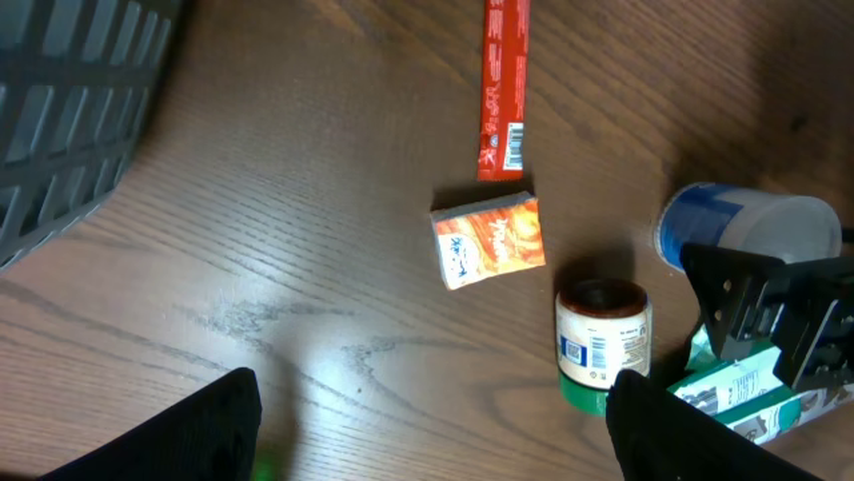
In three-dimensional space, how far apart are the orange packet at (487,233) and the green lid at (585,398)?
14.7 cm
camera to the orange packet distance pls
29.3 cm
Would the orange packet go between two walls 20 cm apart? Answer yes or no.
Yes
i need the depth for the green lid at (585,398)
32.1 cm
